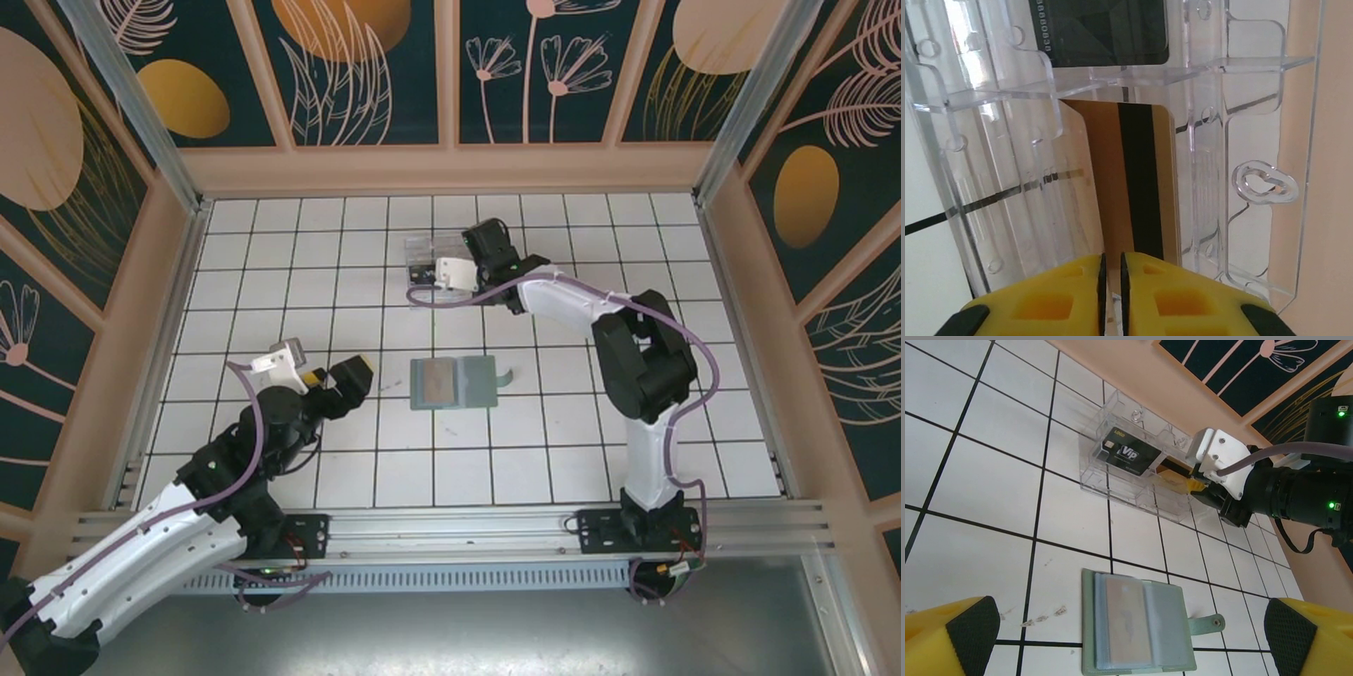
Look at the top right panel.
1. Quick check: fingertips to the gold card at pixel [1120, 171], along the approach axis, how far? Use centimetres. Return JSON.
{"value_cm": 3.2}
